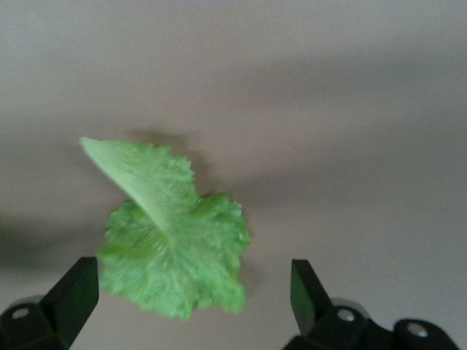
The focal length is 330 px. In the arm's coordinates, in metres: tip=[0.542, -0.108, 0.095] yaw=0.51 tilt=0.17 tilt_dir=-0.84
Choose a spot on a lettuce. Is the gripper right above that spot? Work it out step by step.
Lettuce: pixel (169, 235)
Where the gripper would land: (198, 201)
Error right in the image: about -0.021 m
Error up in the image: about -0.018 m
Image right, in the arm's axes = (cos(yaw), sin(yaw)) = (cos(0.51), sin(0.51)) = (0.873, 0.488)
Image up, in the arm's axes = (-sin(yaw), cos(yaw)) = (-0.488, 0.873)
Move = error right * image right + error up * image up = -0.021 * (0.873, 0.488) + (-0.018) * (-0.488, 0.873) = (-0.010, -0.026) m
New position = tip + move = (0.542, -0.108) + (-0.010, -0.026) = (0.532, -0.134) m
Length of the move = sqrt((-0.010)^2 + (-0.026)^2) = 0.028 m
Lined up (within 0.02 m)? 0.028 >= 0.02, so no
